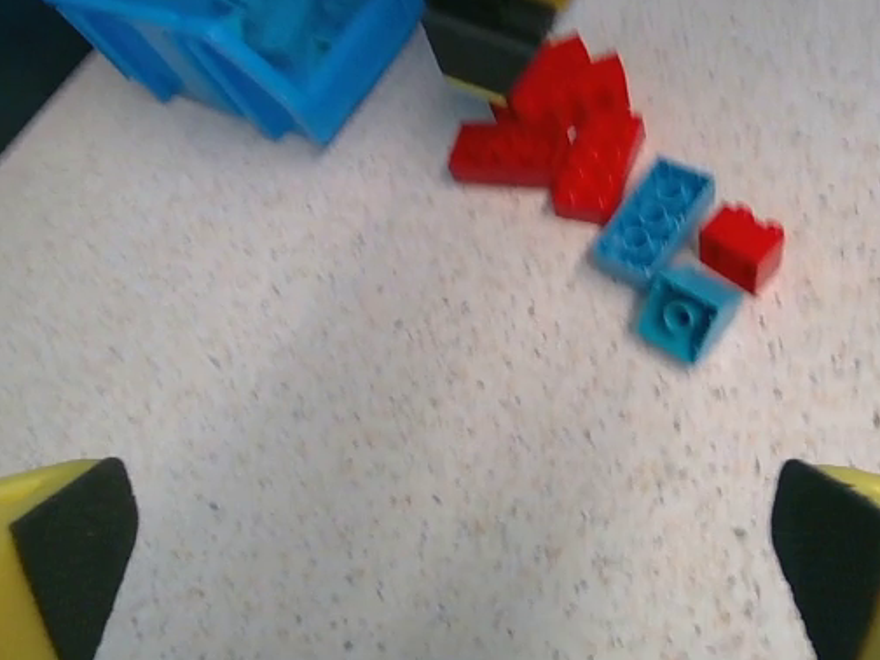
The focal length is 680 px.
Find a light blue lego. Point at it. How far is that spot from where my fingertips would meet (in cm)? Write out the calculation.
Where the fingertips would meet: at (452, 498), depth ≈ 9.3 cm
Light blue lego: at (690, 311), depth ≈ 30.1 cm
Ahead = object depth − fingertip depth = 30.1 − 9.3 = 20.8 cm
Right of the fingertips ≈ 10.8 cm
Down from the fingertips ≈ -0.6 cm
Distance = √(ahead² + right² + down²) = √(20.8² + 10.8² + (-0.6)²) = 23.4 cm
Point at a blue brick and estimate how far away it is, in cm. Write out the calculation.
Pixel: (666, 206)
Edge pixels: (613, 276), (695, 170)
Size in the image = √((695 − 613)² + (276 − 170)²) = 134 px
Real size ≈ 6.8 cm
Distance from the camera = focal length × real size ÷ size in the image = 680 × 6.8 ÷ 134 = 34.5 cm
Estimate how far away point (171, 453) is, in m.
0.38
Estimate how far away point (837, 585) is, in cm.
7.9
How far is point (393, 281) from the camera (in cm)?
39.1
